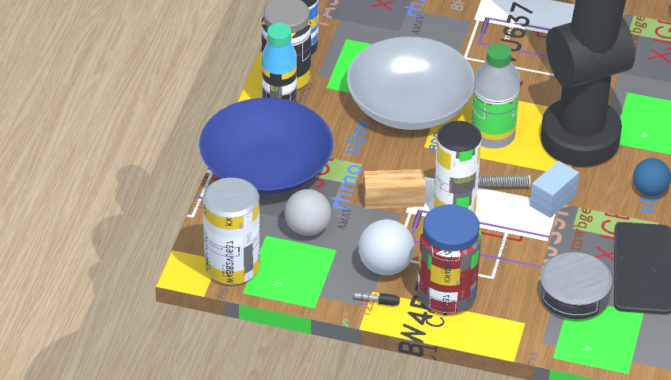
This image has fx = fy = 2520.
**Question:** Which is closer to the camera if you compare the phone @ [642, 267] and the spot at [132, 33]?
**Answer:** The phone @ [642, 267] sits closer.

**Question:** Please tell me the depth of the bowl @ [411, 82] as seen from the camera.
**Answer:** About 327 cm from the camera.

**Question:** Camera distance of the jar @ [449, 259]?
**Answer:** The depth is 291 cm.

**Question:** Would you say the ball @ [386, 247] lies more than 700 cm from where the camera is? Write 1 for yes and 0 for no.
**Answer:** 0

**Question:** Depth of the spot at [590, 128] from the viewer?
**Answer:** Roughly 315 cm.

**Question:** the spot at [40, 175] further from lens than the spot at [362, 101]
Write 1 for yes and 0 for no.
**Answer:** 1

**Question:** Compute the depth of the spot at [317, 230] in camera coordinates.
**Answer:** Maybe 305 cm.

